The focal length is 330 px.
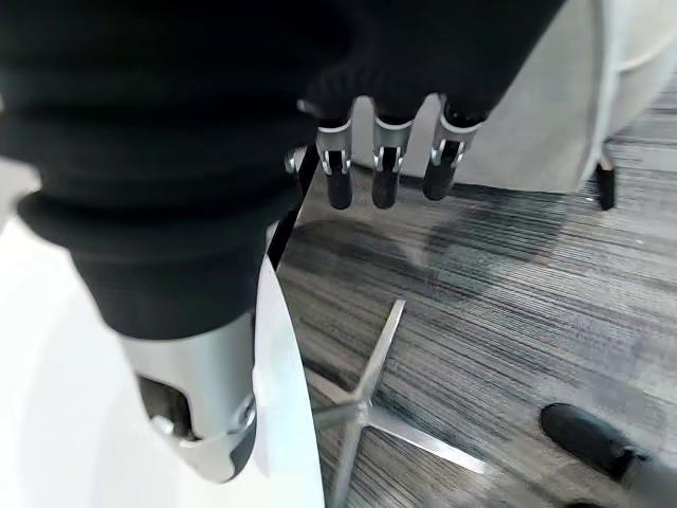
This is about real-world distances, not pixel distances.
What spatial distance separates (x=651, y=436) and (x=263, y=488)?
610 millimetres

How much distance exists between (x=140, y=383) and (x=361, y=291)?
727mm

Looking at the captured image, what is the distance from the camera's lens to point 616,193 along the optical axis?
55.8 cm

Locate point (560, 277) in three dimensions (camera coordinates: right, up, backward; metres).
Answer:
(0.407, -0.013, -0.578)

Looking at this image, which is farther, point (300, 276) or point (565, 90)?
point (300, 276)

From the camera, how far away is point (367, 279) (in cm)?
78.4

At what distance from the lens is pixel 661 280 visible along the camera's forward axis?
504 mm

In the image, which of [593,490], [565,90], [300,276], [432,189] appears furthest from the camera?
[300,276]

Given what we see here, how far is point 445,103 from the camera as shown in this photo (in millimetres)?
91

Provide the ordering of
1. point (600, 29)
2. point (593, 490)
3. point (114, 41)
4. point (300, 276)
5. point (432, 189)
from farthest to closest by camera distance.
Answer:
1. point (300, 276)
2. point (593, 490)
3. point (600, 29)
4. point (432, 189)
5. point (114, 41)

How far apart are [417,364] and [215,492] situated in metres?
0.584

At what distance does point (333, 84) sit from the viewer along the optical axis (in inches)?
2.38

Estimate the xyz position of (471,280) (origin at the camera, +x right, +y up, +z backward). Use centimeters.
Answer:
(28.8, -2.1, -65.4)

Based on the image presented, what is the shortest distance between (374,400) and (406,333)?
15.4 centimetres

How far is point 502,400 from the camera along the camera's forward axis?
0.580 m

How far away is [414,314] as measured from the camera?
701mm

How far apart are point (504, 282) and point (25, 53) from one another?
0.692 metres

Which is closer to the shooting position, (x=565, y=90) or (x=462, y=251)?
(x=565, y=90)

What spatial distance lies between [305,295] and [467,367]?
42.3 cm

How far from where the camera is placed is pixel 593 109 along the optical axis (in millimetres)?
299

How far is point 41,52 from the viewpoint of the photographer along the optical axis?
4.0 cm

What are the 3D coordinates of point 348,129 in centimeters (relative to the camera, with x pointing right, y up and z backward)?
(1.0, 5.9, -14.0)

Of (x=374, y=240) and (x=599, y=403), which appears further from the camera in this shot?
(x=374, y=240)
